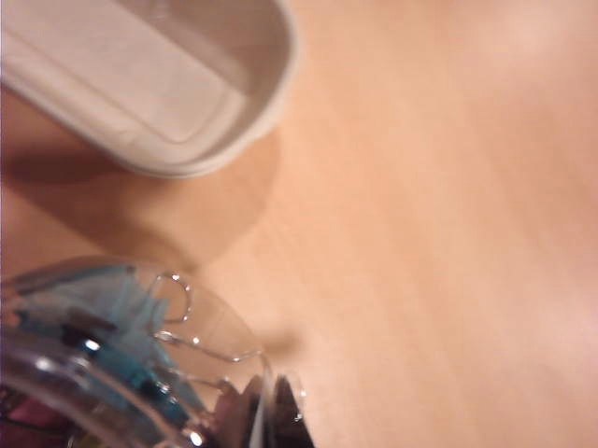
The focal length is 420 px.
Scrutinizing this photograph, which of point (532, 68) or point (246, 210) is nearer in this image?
point (246, 210)

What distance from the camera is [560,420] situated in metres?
0.28

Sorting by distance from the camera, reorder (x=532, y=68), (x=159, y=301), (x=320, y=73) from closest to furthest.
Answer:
(x=159, y=301) → (x=320, y=73) → (x=532, y=68)

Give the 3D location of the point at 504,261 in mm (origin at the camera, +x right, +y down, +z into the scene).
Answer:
(134, 26, 287)

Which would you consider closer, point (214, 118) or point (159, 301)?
point (159, 301)

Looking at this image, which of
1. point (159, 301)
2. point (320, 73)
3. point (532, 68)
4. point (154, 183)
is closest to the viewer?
point (159, 301)

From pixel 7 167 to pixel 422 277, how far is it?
246 millimetres

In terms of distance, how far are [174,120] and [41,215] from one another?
0.09 meters

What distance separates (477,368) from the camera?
269mm

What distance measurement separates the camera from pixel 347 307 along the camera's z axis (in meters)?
0.26

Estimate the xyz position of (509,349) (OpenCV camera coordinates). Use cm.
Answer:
(13.3, 8.2, 27.7)

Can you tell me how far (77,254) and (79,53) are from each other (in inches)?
4.56

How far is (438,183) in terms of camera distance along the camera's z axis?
28.6 centimetres

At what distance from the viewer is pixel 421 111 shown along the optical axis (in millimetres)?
292

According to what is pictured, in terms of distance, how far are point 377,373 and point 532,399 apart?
108mm

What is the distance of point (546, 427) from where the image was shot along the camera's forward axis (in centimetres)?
27.3

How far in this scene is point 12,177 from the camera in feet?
0.74

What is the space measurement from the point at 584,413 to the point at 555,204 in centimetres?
14.2

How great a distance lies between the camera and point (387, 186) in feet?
0.91

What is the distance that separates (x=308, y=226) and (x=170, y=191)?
0.273ft

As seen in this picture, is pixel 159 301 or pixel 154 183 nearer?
pixel 159 301

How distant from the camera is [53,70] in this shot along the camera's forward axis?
24.0 cm

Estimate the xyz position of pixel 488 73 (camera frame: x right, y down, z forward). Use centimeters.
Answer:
(13.4, -10.9, 31.1)
